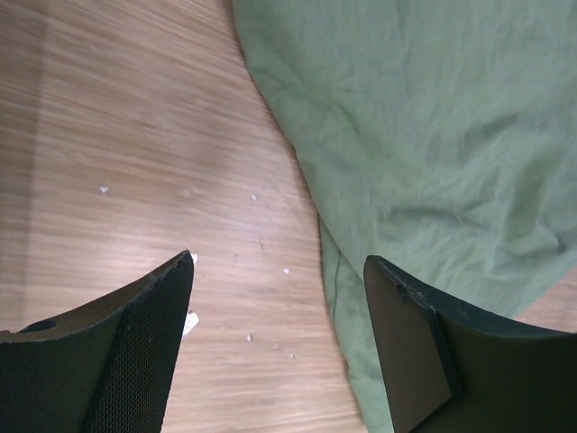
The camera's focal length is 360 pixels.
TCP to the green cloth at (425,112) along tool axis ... 0.137 metres
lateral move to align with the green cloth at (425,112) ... 0.102 metres to the right
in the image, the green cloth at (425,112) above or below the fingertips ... above
